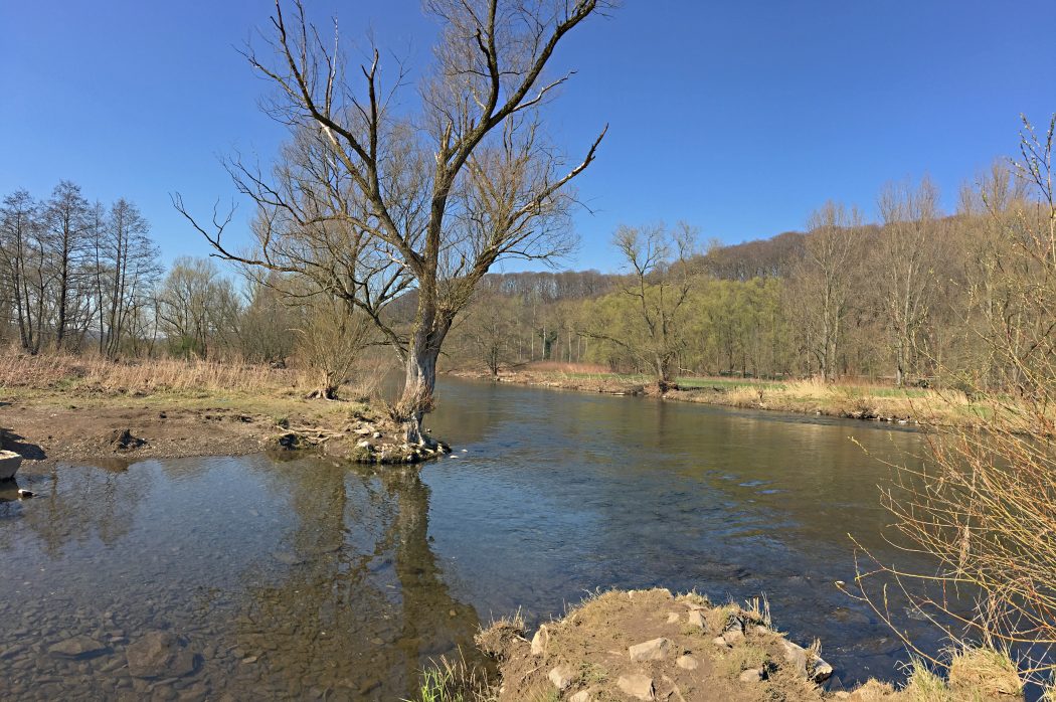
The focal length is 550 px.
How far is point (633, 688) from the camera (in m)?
3.256
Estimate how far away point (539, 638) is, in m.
4.074
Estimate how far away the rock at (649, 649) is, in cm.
357.6
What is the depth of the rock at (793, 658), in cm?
361.4
